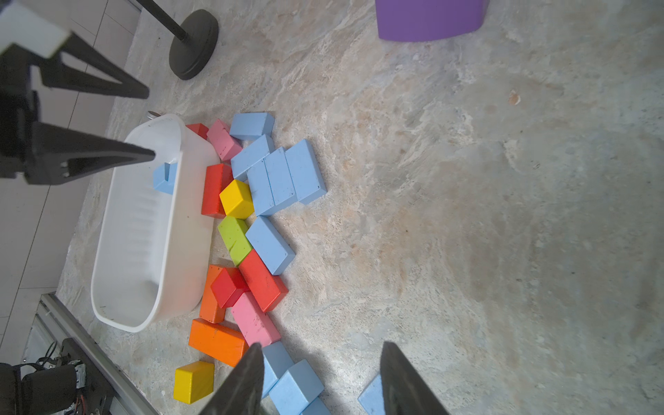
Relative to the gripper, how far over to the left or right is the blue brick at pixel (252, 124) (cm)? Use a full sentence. The arm's lateral step to align the jaws with the blue brick at pixel (252, 124) is 9.3 centimeters left.
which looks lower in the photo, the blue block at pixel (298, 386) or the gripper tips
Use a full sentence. The blue block at pixel (298, 386) is lower in the photo.
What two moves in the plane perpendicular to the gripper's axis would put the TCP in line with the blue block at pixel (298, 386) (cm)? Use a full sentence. The alignment correction needed for the blue block at pixel (298, 386) in the end effector's frame is 2.1 centimeters left and 12.1 centimeters down.
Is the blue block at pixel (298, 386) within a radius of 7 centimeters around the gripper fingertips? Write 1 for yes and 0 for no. 0
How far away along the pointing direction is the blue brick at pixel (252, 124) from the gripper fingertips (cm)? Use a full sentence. Along the tool axis, the blue brick at pixel (252, 124) sits beyond the tool tip by 25.8 centimeters.
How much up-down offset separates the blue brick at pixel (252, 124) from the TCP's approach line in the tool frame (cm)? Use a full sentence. In the gripper frame, the vertical correction needed to align with the blue brick at pixel (252, 124) is 5.6 centimeters up.
